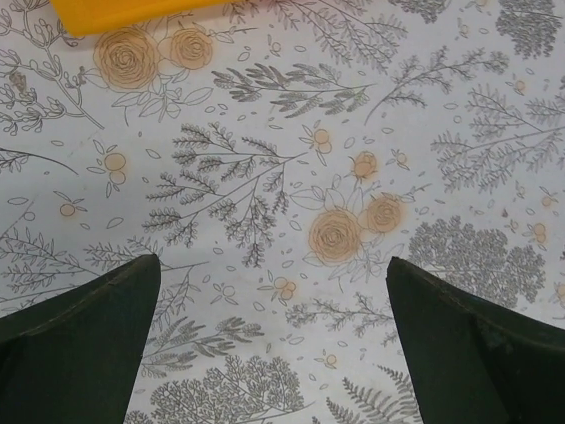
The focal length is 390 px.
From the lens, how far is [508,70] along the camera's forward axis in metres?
0.307

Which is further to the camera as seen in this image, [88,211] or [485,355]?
[88,211]

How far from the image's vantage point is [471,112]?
11.91 inches

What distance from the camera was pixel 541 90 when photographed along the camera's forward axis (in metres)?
0.315

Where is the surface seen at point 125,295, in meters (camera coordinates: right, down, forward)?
(-0.047, 0.025, 0.117)

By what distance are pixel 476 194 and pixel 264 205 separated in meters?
0.169

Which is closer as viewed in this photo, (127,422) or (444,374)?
(444,374)

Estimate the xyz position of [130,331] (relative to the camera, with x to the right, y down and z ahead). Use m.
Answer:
(-0.047, 0.037, 0.120)

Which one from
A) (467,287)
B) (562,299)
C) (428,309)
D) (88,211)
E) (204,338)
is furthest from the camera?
(562,299)

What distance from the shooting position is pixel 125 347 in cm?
11.7

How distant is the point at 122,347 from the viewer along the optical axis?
114 mm

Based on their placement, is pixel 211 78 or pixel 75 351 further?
pixel 211 78

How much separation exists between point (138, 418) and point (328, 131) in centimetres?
23.8

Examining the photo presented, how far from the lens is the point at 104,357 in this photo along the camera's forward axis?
0.103 metres

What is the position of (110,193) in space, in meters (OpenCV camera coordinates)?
(-0.110, -0.012, 0.249)

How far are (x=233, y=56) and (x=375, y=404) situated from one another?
0.908 feet

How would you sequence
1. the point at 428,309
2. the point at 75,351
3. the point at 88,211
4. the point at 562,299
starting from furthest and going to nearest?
the point at 562,299 > the point at 88,211 > the point at 428,309 > the point at 75,351

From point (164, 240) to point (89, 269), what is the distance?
0.051 metres

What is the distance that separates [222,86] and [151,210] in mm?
94

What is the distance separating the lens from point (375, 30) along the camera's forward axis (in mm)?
281

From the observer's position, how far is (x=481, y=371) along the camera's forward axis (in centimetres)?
8.3

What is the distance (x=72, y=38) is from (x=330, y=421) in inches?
12.52

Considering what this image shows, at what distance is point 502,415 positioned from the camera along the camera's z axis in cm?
7.5
